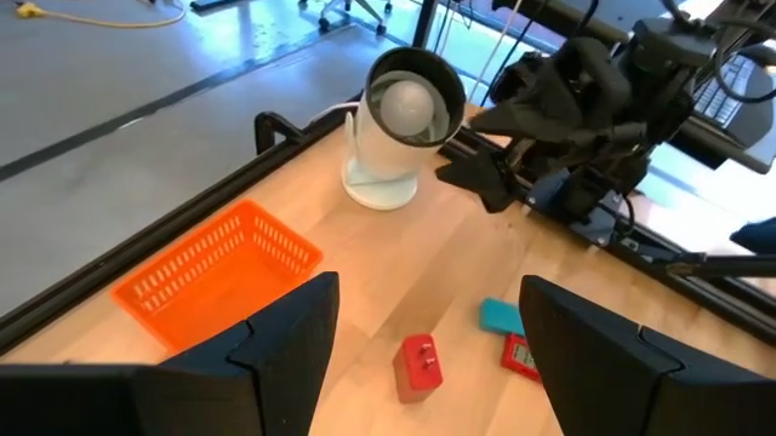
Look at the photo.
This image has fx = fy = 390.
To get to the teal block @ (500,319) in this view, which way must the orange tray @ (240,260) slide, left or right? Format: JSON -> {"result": "right"}
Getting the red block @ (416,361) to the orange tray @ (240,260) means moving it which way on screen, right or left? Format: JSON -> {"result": "left"}
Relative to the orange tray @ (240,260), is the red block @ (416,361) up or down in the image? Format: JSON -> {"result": "down"}
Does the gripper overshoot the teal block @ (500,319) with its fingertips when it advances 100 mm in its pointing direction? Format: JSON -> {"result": false}
